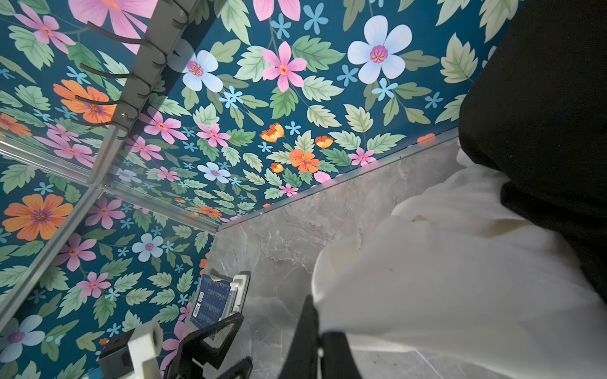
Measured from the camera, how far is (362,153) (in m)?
0.47

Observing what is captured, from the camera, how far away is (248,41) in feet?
1.03

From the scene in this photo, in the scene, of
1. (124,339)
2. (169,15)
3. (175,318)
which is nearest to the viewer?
(124,339)

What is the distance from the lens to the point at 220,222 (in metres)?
0.88

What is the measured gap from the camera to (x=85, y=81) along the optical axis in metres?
0.39

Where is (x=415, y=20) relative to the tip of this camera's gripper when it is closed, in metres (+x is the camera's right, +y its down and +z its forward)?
(0.128, -0.248, 0.181)

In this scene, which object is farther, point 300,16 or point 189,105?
point 189,105

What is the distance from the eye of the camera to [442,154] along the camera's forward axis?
0.37 metres

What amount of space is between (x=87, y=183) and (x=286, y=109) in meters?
0.69

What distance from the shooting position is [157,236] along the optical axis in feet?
2.52

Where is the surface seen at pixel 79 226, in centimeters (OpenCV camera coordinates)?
(-70.6, 12.0, 62.9)

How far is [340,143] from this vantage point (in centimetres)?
45.9

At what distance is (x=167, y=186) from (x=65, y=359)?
46.8 cm

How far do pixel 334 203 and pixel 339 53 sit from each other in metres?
0.28

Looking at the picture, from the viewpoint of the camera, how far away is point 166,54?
29.8 centimetres

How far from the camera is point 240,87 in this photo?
0.38 m

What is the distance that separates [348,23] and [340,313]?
32.1 cm

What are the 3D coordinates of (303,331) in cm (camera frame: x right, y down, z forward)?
(-0.5, 4.6, 7.0)

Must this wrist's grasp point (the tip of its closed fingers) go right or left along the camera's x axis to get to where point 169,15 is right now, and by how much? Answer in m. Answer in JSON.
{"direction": "left", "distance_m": 0.181}

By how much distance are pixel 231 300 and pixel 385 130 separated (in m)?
0.53

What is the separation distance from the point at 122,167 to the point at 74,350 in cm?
46.7

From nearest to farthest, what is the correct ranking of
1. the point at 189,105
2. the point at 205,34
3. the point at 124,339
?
1. the point at 124,339
2. the point at 205,34
3. the point at 189,105

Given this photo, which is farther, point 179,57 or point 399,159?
point 399,159

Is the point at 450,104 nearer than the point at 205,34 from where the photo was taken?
No

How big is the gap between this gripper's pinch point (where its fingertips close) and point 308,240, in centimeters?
40.0

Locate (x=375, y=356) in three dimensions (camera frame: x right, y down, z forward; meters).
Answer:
(0.081, 0.229, 0.298)

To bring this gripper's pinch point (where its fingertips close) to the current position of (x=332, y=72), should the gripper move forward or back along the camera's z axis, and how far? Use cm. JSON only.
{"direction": "forward", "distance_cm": 24.7}
